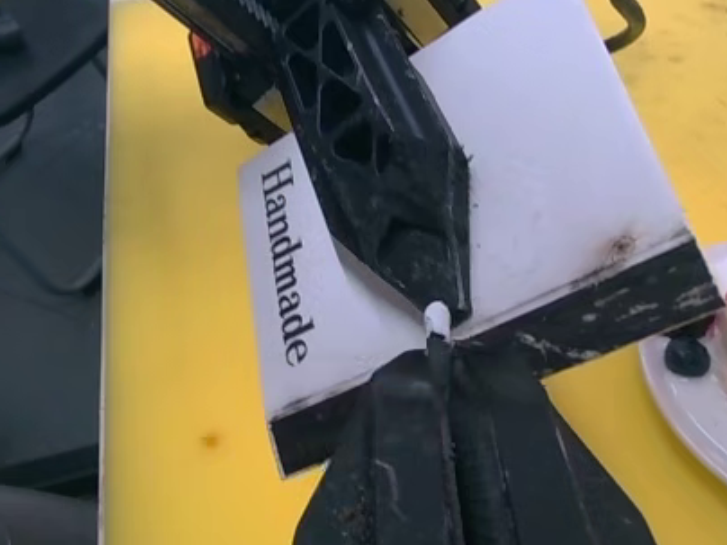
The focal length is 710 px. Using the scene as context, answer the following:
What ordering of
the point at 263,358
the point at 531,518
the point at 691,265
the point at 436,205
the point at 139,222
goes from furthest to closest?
the point at 139,222, the point at 263,358, the point at 436,205, the point at 691,265, the point at 531,518

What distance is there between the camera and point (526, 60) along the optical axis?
12.5cm

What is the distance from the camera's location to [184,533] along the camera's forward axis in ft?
0.68

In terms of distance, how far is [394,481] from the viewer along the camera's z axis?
6.4 centimetres

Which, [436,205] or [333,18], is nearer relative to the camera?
[436,205]

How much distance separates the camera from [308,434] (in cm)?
12.6

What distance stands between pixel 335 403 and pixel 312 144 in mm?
50

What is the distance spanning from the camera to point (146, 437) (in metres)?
0.23

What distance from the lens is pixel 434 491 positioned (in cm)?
6.3

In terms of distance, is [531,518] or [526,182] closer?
[531,518]

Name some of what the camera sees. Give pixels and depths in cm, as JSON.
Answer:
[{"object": "match", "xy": [434, 317], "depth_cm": 10.6}]

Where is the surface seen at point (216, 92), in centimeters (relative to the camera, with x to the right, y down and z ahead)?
(-3.3, -4.1, 16.0)

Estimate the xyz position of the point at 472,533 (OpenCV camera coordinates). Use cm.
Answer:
(1.0, 2.5, 6.6)

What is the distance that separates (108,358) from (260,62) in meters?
0.14

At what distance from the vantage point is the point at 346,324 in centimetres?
12.9

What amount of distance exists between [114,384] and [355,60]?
162mm

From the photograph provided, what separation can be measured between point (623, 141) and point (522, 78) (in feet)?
0.08

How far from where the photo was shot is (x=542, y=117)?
0.389ft
